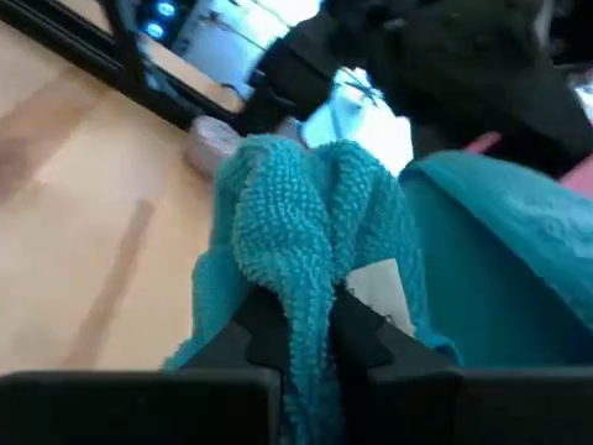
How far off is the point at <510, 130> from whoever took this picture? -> 6.1 inches
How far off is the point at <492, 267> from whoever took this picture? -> 4.5 inches
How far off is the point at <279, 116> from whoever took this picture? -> 18.3 inches
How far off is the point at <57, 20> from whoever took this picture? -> 16.0 inches
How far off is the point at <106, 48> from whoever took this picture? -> 16.6 inches
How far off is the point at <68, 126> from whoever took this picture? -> 13.3 inches
